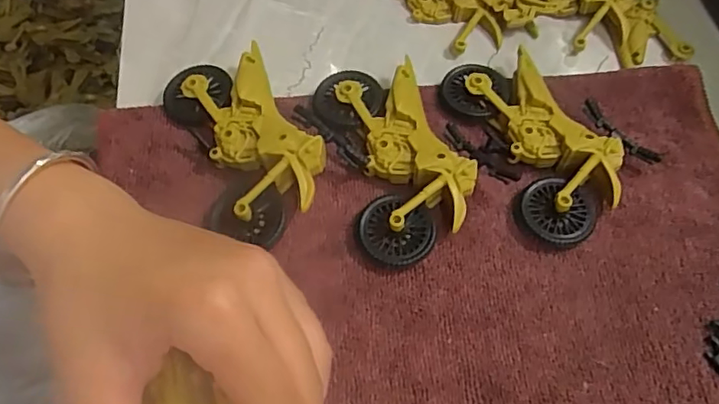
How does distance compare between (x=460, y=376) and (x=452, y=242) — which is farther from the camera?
(x=452, y=242)

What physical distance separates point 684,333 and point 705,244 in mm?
51

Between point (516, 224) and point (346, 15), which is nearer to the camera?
point (516, 224)

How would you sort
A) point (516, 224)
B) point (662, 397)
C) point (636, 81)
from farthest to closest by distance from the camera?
point (636, 81), point (516, 224), point (662, 397)

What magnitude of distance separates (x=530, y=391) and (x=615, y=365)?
0.138 feet

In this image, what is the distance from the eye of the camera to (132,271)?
0.182 m

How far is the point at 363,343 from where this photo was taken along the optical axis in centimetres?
25.3

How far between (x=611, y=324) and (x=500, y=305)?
2.03 inches

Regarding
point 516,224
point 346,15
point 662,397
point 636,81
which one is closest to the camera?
point 662,397

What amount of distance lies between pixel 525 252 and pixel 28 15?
776 mm

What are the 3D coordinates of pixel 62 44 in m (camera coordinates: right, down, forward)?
(-0.397, -0.210, 0.756)

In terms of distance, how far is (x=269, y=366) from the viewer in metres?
0.178

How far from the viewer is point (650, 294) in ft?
0.882

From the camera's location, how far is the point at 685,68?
328mm

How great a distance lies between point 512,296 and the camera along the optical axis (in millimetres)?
265

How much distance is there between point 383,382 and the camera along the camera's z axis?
24.5cm

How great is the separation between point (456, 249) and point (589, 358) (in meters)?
0.077

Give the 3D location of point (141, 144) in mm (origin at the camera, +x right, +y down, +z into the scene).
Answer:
(-114, -30, 296)

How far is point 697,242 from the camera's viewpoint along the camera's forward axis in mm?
283

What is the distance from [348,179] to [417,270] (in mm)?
60

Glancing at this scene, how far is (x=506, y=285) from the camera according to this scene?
0.879 ft

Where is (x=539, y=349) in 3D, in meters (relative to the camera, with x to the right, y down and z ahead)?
(0.081, 0.066, 0.254)

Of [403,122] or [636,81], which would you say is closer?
[403,122]
